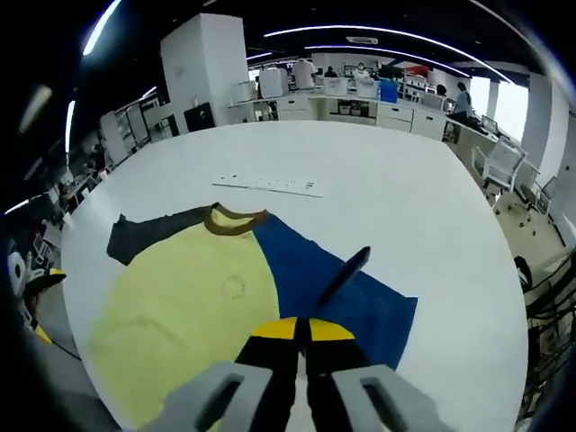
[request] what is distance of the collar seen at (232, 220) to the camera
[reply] about 32.9 centimeters
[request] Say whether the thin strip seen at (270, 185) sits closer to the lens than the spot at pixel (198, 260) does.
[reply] nope
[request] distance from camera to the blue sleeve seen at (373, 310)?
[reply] about 19.6 centimeters
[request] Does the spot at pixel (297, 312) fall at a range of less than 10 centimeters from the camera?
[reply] nope
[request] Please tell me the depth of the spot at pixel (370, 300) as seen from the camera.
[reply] about 20.6 centimeters
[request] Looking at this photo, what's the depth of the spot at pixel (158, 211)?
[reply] about 38.9 centimeters
